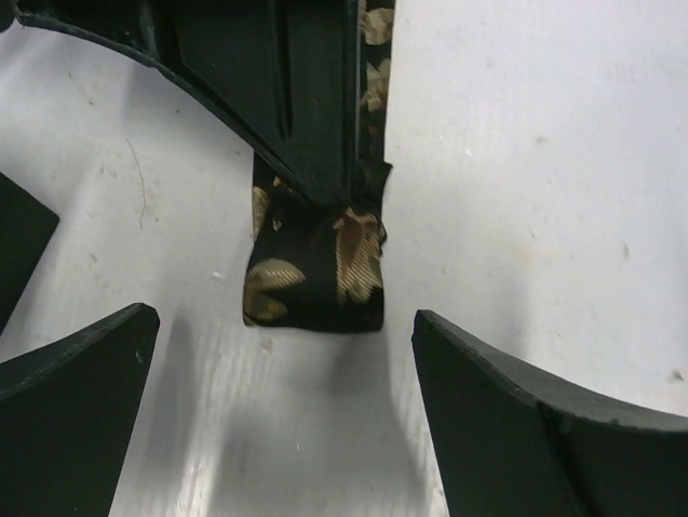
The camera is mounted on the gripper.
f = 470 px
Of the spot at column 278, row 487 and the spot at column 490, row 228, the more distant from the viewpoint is the spot at column 490, row 228.
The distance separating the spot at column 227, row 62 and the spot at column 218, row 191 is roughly 6cm.
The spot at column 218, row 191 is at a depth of 19cm.
